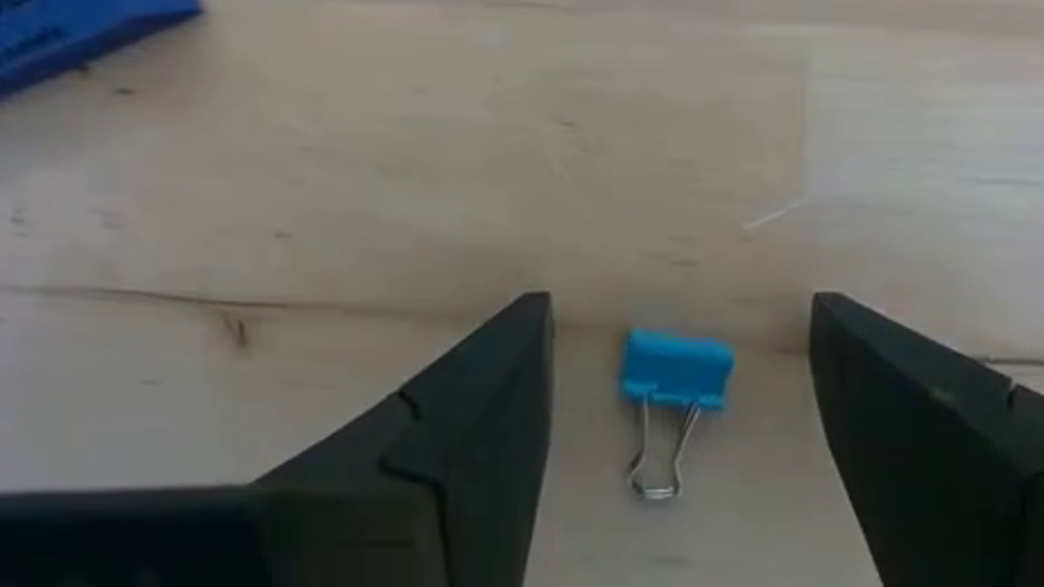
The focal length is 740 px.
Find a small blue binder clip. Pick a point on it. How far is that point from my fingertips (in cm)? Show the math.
Where the fingertips would meet: at (702, 320), depth ≈ 10.9 cm
Small blue binder clip: at (673, 368), depth ≈ 10.6 cm
Ahead = object depth - fingertip depth = 10.6 - 10.9 = -0.3 cm
Right of the fingertips ≈ -0.4 cm
Down from the fingertips ≈ 0.6 cm
Distance = √(ahead² + right² + down²) = √((-0.3)² + (-0.4)² + 0.6²) = 0.8 cm
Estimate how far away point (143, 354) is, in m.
0.107
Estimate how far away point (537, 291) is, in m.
0.109
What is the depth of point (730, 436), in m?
0.110
